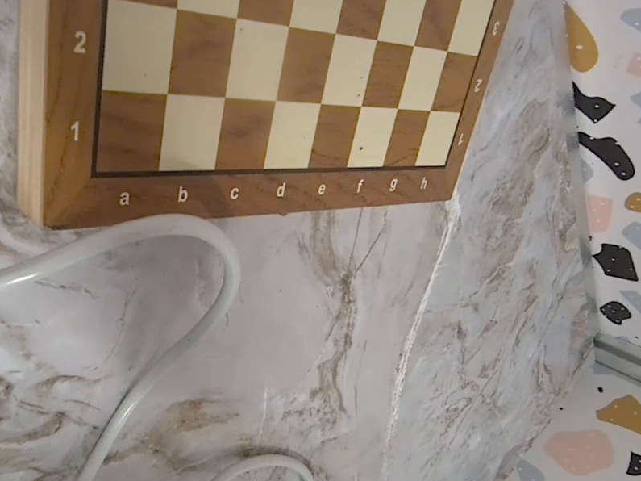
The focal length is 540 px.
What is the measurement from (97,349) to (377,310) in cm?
21.2

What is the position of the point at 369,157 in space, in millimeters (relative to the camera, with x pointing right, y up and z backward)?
(20, 37, -286)

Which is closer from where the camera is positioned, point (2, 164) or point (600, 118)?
point (2, 164)

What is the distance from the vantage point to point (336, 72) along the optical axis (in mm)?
250

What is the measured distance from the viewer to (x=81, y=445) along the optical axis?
0.251m

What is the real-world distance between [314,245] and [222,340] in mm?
74

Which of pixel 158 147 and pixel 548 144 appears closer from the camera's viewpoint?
pixel 158 147

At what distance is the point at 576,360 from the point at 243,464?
1.617 feet

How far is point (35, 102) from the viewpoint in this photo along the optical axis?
0.531 ft

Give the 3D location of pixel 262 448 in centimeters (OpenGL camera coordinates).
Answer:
(-4.0, -13.0, -36.3)

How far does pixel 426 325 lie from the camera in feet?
1.490

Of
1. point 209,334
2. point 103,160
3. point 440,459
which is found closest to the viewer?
point 103,160

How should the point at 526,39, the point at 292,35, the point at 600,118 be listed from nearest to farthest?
the point at 292,35 < the point at 526,39 < the point at 600,118

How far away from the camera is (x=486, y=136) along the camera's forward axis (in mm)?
419

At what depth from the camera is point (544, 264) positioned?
0.563 meters

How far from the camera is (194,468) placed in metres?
0.320

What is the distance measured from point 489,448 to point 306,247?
0.425 m

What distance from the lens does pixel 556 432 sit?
744 mm

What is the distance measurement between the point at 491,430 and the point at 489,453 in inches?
1.48

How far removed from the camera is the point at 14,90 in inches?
6.88

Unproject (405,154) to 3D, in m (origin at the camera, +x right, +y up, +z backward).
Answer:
(0.038, 0.040, -0.307)

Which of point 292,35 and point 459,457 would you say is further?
point 459,457

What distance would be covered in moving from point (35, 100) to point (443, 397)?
0.444 metres
